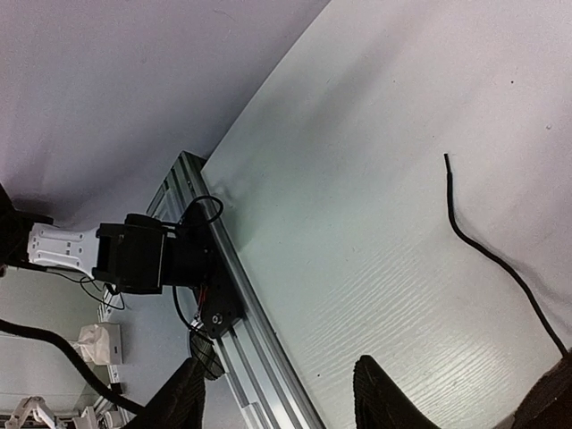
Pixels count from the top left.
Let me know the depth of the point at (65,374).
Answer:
1265 millimetres
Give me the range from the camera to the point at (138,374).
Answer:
523 millimetres
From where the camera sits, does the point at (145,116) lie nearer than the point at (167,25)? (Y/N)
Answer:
N
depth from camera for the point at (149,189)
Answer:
523 millimetres
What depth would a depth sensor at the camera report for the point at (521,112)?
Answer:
190 millimetres
